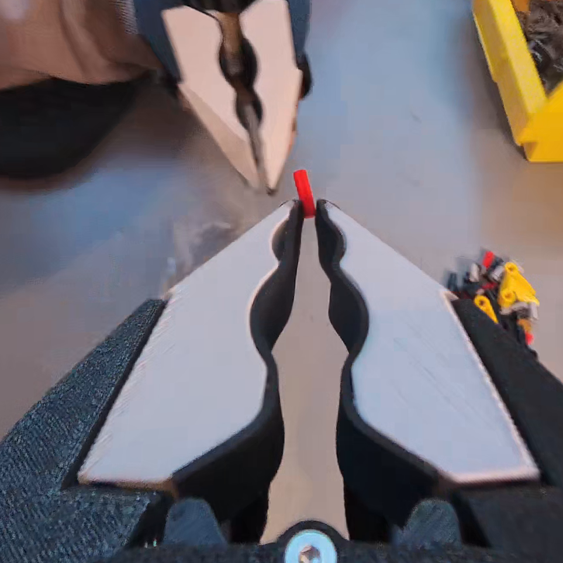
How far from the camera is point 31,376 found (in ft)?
0.936

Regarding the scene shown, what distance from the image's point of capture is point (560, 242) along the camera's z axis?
0.289 metres

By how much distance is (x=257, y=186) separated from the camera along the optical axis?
24.0cm

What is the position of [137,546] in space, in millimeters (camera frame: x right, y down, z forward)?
(-17, 32, 60)

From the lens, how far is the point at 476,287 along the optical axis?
27.3cm

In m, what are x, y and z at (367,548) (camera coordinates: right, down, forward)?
(0.010, 0.030, 0.054)

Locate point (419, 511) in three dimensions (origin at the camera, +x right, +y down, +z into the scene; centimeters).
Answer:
(1.8, 2.9, 6.0)

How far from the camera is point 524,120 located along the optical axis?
0.280 meters

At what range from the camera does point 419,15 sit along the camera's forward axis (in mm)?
398

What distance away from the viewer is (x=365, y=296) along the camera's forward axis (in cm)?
9.6

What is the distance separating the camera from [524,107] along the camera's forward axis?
0.917ft

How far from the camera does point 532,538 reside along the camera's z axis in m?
0.057
